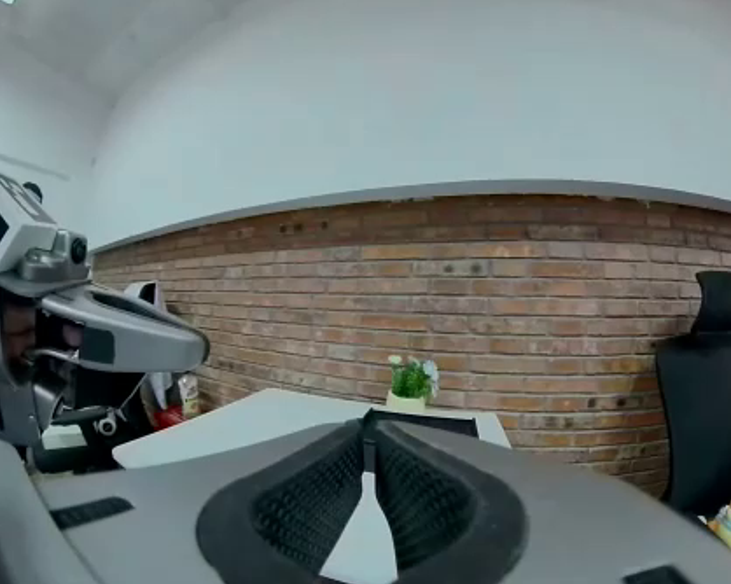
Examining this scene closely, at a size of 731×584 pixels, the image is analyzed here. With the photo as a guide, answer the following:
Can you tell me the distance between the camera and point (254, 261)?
1.11 meters

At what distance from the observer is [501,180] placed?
2.200 ft

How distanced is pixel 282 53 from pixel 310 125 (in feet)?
1.64

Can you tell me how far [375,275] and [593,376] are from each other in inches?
31.88

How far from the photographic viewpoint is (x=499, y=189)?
0.72 m

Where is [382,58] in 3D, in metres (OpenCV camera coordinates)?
(0.059, -0.872, 0.791)

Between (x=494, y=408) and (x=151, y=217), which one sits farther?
(x=151, y=217)

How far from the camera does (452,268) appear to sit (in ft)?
2.74

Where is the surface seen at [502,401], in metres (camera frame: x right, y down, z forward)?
(0.438, 0.352, 0.754)

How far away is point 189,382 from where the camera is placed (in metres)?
1.06

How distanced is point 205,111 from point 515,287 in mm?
1598

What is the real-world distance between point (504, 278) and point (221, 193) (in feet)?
3.76

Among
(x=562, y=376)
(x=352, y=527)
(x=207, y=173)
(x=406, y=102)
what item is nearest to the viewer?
(x=352, y=527)

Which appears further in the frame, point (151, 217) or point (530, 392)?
point (151, 217)

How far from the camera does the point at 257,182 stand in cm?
94.0

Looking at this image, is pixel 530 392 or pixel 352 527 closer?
pixel 352 527

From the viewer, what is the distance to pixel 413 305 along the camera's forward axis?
0.87m

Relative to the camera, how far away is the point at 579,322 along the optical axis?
27.22 inches

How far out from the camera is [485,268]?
0.80 m

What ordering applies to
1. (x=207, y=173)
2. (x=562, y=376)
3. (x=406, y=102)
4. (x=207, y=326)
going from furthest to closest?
(x=207, y=326)
(x=207, y=173)
(x=406, y=102)
(x=562, y=376)

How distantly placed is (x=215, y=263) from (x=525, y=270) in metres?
1.32

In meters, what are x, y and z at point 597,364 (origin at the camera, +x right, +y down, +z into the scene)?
(0.735, 0.233, 0.661)

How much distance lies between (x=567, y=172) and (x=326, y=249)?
0.84 meters
